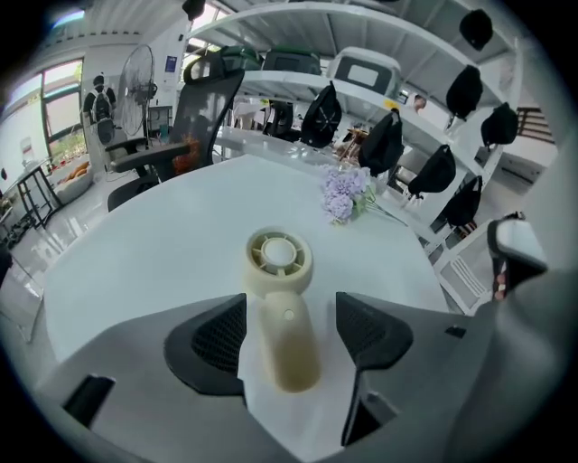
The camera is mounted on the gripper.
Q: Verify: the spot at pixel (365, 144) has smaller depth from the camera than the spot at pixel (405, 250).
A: no
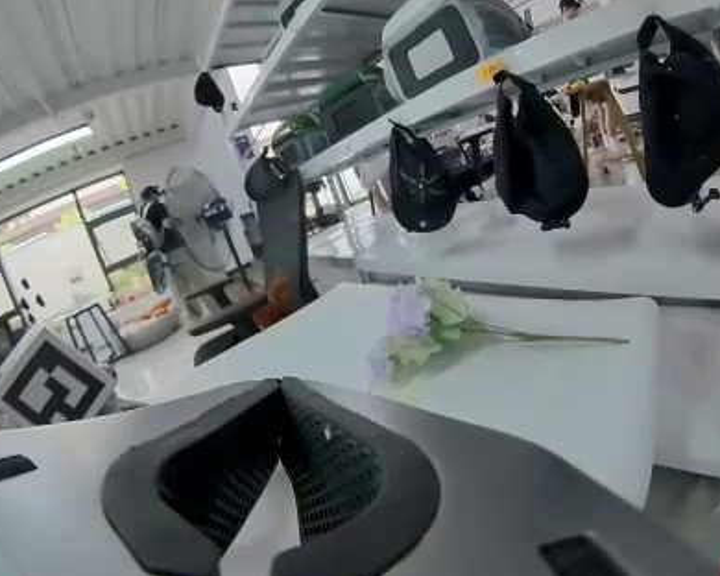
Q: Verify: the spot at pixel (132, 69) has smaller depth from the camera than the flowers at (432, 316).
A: no
